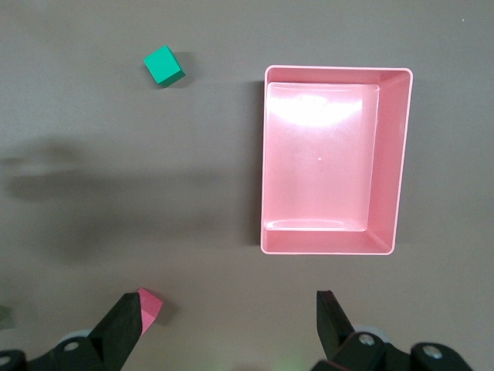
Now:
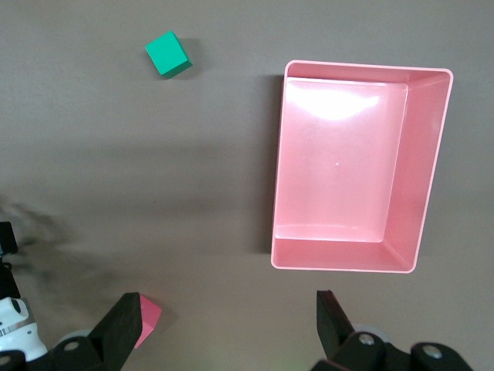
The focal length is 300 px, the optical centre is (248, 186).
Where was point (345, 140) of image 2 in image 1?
[325, 137]
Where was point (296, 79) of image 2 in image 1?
[276, 84]
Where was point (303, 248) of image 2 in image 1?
[292, 237]
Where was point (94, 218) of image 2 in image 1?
[99, 216]
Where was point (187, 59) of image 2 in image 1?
[181, 70]
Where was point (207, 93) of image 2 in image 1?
[199, 99]
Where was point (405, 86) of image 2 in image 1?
[376, 87]
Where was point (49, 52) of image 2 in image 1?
[59, 68]
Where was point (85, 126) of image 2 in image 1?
[91, 132]
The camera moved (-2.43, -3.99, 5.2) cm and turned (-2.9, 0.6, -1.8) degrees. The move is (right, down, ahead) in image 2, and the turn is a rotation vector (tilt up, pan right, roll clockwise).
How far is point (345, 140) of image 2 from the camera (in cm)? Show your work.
Match in image 1: (325, 137)
Lens distortion: small
Corrected for the turn = (325, 137) rotated by (2.9, -0.6, 1.8) degrees = (324, 124)
Parallax in x = 324 - 345 = -21 px
Pixels from centre = 324 - 248 = 76 px
Depth = (focal length · move right - pixels from centre · move ahead) / parallax = (300 · (-2.43) - 76 · 5.2) / (-21) = (-729 - 395.2) / (-21) = -1124.2 / (-21) = 53.5 cm
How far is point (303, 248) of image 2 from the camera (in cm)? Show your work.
Match in image 1: (292, 237)
Lens distortion: small
Corrected for the turn = (292, 237) rotated by (2.9, -0.6, 1.8) degrees = (287, 223)
Parallax in y = 223 - 248 = -25 px
Pixels from centre = 223 - 186 = 37 px
Depth = (focal length · move down - pixels from centre · move ahead) / parallax = (300 · (-3.99) - 37 · 5.2) / (-25) = (-1197 - 192.4) / (-25) = -1389.4 / (-25) = 55.6 cm
